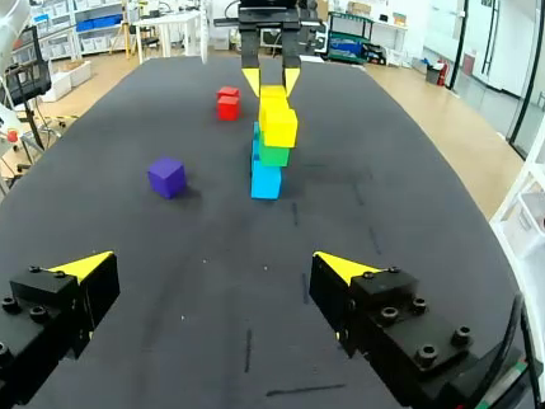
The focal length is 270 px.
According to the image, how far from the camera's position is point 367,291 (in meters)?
0.072

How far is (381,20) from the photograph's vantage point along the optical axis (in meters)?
3.736

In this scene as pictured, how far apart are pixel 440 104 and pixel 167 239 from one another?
147.84 inches

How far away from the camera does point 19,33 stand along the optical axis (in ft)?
1.212

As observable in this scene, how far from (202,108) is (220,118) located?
2.14 inches

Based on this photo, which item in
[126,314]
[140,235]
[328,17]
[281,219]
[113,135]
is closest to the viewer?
[126,314]

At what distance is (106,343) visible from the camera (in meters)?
0.160

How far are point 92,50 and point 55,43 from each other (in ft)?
2.815

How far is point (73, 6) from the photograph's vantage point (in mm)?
2664

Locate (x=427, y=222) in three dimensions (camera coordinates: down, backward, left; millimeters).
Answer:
(30, -295, -194)

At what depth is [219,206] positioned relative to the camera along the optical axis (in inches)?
11.16

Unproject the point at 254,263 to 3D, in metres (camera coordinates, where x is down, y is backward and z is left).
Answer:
(0.053, -0.239, 0.015)

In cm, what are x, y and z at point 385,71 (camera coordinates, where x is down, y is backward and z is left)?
(-197.4, -360.8, -187.9)

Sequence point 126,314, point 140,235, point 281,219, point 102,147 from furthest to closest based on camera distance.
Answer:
point 102,147
point 281,219
point 140,235
point 126,314

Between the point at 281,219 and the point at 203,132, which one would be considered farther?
the point at 203,132

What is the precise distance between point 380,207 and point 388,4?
5.208 m

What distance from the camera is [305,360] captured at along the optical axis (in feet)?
0.590

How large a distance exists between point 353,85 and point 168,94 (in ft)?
1.466

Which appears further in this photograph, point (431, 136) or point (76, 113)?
point (431, 136)

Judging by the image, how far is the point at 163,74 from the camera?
0.570m

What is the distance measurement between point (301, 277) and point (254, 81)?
0.736 feet

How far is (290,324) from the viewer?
20.1 centimetres

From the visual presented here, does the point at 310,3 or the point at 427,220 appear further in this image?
the point at 310,3
